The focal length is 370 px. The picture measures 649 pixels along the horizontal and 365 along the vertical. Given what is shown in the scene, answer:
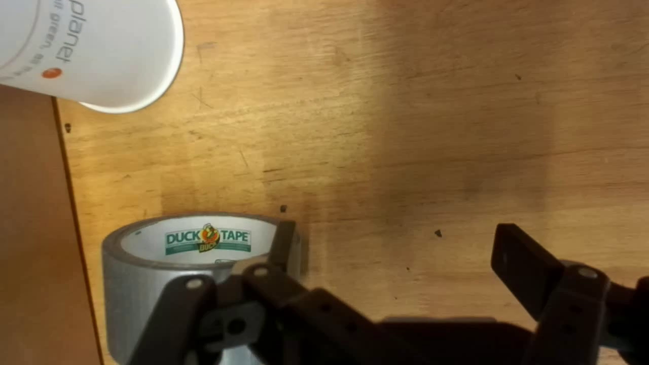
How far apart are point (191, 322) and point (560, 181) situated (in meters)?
0.201

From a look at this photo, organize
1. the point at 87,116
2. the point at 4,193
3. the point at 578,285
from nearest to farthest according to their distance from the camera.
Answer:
the point at 578,285 < the point at 4,193 < the point at 87,116

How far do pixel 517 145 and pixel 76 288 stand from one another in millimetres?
282

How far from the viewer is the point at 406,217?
218 mm

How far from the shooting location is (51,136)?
0.740 feet

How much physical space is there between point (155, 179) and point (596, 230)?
25.9cm

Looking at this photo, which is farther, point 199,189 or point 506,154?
point 199,189

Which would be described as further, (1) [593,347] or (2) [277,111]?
(2) [277,111]

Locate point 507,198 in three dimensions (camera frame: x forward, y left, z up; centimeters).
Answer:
(21.0, -10.2, -0.8)

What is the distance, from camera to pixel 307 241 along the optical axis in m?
0.227

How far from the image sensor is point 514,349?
86 millimetres

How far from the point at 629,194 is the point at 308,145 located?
0.585 feet

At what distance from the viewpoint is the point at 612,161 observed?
200 millimetres

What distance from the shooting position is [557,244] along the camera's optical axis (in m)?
0.211

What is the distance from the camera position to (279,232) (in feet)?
0.471

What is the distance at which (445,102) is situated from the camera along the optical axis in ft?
0.672

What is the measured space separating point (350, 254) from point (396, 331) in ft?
0.441

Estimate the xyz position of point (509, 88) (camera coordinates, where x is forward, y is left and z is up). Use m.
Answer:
(0.200, -0.099, 0.052)

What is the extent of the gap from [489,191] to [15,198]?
0.258 metres

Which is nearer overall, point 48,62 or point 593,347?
point 593,347

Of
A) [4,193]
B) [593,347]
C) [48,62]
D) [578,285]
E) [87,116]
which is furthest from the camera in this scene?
[87,116]

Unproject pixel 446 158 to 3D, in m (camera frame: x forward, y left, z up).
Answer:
(0.210, -0.068, 0.015)

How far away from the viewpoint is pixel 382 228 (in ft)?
0.724
